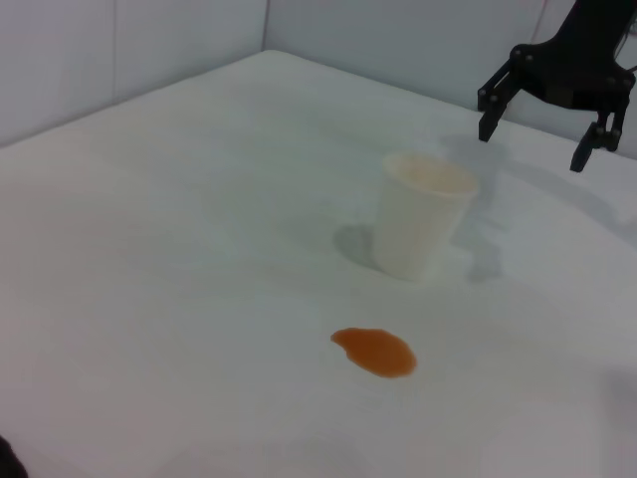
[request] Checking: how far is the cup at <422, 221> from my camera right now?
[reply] 427 millimeters from the camera.
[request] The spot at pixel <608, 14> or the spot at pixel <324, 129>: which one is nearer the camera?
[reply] I'd say the spot at pixel <608, 14>.
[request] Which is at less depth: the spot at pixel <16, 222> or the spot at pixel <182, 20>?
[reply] It looks like the spot at pixel <16, 222> is nearer.
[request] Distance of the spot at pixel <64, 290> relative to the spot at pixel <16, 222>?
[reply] It comes to 84 millimeters.
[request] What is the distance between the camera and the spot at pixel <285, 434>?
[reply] Estimated at 314 millimeters.
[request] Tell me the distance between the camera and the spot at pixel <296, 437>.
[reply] Roughly 313 millimeters from the viewpoint.
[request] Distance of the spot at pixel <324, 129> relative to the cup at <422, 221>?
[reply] They're about 301 millimeters apart.
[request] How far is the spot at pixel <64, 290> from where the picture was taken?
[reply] That's 372 millimeters.
